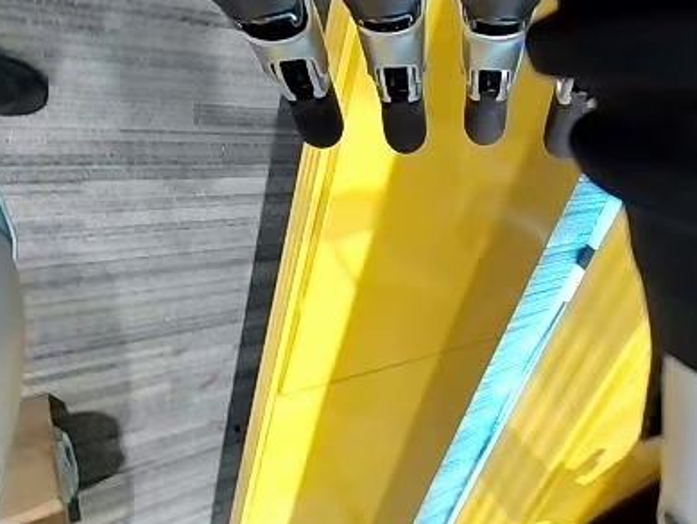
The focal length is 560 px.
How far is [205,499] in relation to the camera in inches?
53.56

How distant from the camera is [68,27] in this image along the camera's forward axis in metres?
0.715

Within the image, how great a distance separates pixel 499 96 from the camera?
7.17 inches

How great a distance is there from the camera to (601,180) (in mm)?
67

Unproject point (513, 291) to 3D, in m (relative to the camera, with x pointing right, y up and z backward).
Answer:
(0.313, -0.057, -1.033)

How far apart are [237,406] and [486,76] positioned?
1.149 metres

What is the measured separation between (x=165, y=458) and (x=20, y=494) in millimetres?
373

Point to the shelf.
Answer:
(386, 340)

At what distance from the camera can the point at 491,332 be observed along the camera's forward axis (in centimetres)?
107.4

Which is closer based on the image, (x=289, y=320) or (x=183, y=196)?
(x=289, y=320)

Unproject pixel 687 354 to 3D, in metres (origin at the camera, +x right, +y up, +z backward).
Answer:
(0.045, -0.012, -0.069)

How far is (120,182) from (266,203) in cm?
21.7

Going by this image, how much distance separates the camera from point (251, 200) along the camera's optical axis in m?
0.954

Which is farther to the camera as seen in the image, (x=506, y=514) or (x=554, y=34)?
(x=506, y=514)

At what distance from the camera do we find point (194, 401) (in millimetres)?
1159

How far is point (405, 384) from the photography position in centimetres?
103.6

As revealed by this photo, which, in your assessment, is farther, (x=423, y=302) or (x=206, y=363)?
(x=206, y=363)

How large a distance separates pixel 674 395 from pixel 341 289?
73.8 centimetres
